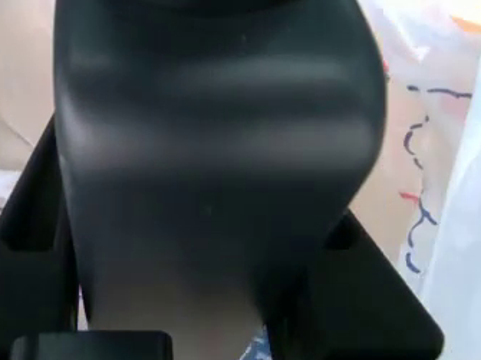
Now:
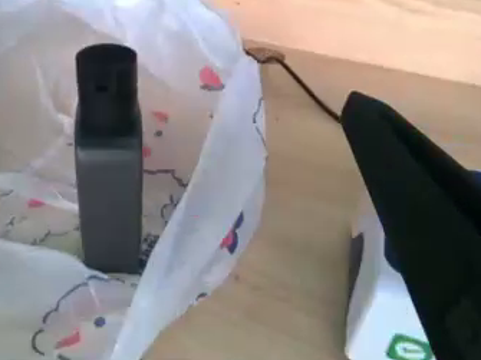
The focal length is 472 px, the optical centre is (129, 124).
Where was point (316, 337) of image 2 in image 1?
out of view
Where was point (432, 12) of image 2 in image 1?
out of view
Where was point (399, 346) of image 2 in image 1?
out of view
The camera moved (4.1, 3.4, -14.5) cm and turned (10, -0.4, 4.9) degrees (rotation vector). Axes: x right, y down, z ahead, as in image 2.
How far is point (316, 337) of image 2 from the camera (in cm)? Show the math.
In image 1: out of view, so can't triangulate
Depth ≈ 27.2 cm
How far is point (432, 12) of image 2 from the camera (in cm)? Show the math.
In image 1: out of view, so can't triangulate
Depth ≈ 51.4 cm
